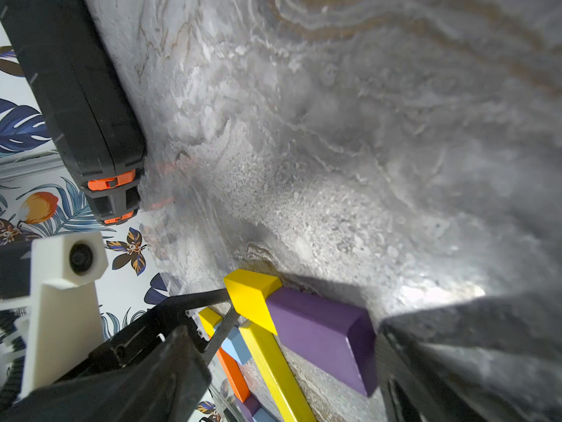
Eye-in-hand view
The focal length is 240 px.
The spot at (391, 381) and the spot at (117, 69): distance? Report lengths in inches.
13.9 in
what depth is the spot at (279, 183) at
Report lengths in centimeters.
Looks like 11.5 cm.
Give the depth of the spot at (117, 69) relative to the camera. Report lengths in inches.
I'd say 10.5 in.
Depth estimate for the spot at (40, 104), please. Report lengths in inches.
9.6 in, roughly.
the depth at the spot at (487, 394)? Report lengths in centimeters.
Close to 7.3 cm.
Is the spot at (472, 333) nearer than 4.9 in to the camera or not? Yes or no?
yes
